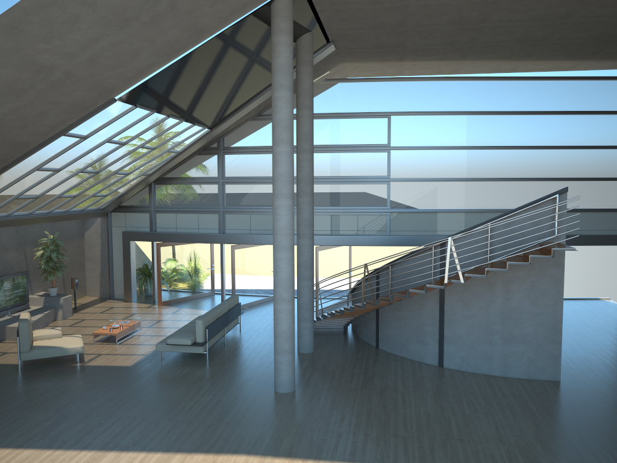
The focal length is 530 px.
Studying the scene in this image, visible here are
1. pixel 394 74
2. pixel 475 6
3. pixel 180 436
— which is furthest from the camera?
pixel 394 74

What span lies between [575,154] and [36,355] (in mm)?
14549

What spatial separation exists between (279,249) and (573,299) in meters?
12.3

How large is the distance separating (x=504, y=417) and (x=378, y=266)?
1645cm

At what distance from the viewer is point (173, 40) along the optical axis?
8638 millimetres

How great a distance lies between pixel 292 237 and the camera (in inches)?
370

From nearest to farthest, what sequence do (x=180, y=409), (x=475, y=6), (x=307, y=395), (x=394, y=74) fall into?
1. (x=180, y=409)
2. (x=307, y=395)
3. (x=475, y=6)
4. (x=394, y=74)

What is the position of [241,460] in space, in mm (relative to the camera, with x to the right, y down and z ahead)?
(-892, 3073, 7162)

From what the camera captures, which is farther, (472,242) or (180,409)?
(472,242)

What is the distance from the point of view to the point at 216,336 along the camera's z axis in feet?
39.2

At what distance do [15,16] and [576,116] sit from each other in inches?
558

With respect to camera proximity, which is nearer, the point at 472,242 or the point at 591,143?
the point at 472,242

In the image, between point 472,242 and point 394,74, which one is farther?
point 394,74

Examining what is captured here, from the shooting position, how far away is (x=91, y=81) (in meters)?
8.56

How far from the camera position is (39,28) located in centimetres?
658

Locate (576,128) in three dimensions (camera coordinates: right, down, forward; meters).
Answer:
(7.60, -2.93, 15.13)

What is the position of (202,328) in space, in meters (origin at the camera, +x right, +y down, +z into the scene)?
(-2.20, 2.03, 11.14)

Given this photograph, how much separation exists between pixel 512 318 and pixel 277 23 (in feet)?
22.5

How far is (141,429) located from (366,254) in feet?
72.6

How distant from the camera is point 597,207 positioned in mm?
15355

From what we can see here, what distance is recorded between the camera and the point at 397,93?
594 inches

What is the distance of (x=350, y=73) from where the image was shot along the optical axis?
16.3 meters

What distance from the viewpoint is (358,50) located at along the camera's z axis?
13.6 m
